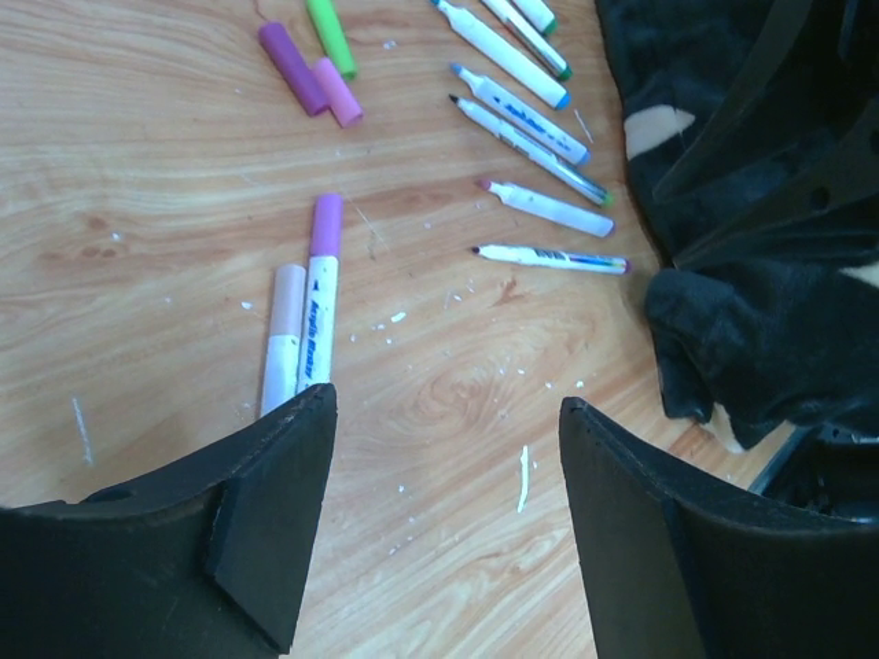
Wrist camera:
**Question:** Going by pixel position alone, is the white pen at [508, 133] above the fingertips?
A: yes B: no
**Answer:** A: yes

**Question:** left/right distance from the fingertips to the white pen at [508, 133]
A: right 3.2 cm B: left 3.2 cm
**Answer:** A: right 3.2 cm

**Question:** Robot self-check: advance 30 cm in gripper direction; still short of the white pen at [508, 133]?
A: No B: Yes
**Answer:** A: No

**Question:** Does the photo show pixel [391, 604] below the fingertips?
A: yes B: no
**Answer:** A: yes

